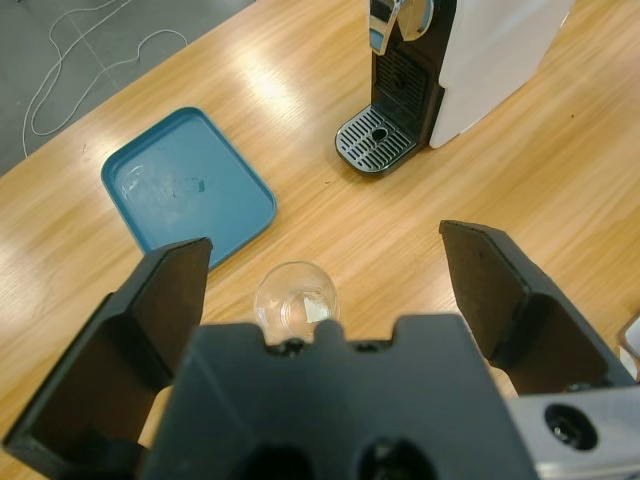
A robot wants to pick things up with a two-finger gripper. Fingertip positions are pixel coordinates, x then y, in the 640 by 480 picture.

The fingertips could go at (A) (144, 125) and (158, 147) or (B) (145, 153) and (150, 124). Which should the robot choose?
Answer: A

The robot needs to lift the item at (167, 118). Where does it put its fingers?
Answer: [[124, 235], [142, 222]]

